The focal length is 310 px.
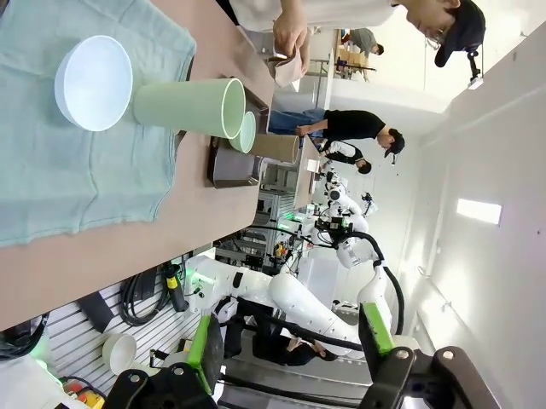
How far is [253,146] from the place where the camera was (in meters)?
0.929

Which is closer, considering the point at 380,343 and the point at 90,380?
the point at 380,343

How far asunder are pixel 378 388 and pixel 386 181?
5228mm

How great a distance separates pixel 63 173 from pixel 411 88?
190.90 inches

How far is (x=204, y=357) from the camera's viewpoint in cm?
10.5

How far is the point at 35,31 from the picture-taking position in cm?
23.1

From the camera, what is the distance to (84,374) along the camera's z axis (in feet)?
1.880

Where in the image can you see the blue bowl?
[94,82]

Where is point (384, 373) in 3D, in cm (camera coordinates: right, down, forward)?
(3.6, 5.1, 8.3)

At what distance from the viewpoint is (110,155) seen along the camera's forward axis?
43.7 cm

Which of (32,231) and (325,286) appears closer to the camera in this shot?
(32,231)

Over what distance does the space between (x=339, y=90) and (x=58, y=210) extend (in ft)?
14.777

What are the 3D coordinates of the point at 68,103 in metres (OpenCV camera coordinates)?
(-0.233, -0.126, 0.294)

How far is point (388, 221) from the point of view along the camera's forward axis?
16.248 feet

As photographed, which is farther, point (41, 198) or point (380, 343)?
point (41, 198)

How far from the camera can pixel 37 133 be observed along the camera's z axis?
0.289 metres

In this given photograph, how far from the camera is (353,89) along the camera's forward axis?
423.3 cm

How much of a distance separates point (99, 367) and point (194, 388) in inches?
29.79
